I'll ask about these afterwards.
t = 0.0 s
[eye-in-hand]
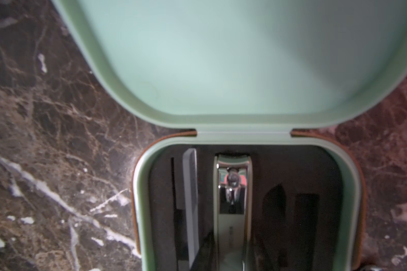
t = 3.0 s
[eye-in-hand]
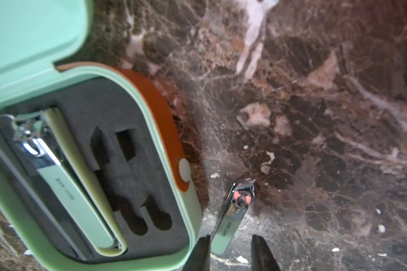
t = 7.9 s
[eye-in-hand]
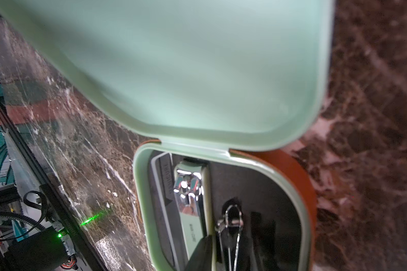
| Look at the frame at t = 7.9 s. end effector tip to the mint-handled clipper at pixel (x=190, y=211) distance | 1 inch |
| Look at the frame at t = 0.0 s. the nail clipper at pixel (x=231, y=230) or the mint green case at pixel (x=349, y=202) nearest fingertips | the nail clipper |
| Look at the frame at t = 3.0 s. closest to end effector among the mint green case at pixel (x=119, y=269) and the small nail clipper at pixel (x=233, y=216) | the small nail clipper |
